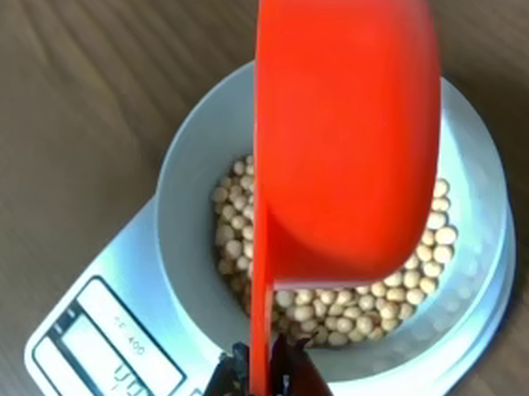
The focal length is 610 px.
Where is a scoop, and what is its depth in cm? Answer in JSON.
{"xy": [347, 96], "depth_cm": 8.9}
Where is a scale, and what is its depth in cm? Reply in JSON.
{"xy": [122, 359], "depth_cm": 28.1}
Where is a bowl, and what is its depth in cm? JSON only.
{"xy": [212, 137], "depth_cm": 23.9}
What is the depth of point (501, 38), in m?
0.289
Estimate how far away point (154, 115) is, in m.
0.330
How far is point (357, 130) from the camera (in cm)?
8.9
